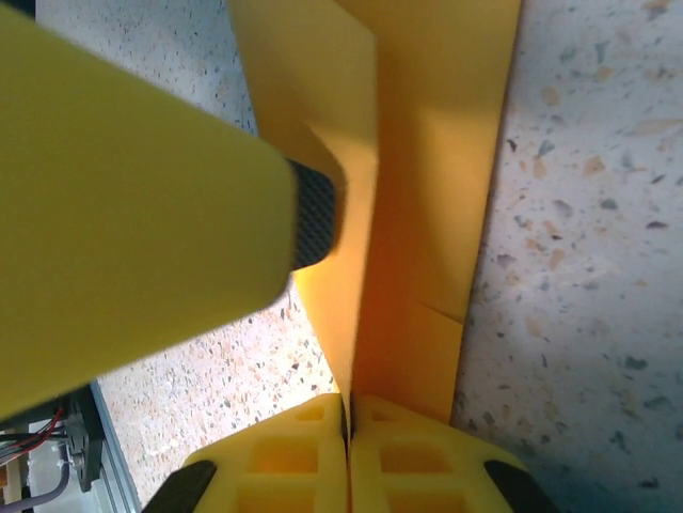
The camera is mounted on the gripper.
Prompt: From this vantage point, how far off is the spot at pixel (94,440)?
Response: around 30.6 cm

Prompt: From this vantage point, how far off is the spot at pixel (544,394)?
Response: around 6.7 cm

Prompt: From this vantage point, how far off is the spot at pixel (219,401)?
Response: around 15.7 cm

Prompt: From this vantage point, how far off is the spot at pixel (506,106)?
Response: around 6.9 cm

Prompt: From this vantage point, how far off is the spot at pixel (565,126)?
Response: around 6.3 cm

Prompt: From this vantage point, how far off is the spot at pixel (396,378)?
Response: around 8.6 cm

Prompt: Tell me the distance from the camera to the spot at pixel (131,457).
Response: around 25.3 cm

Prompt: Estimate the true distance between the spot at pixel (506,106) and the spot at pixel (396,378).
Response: around 5.5 cm

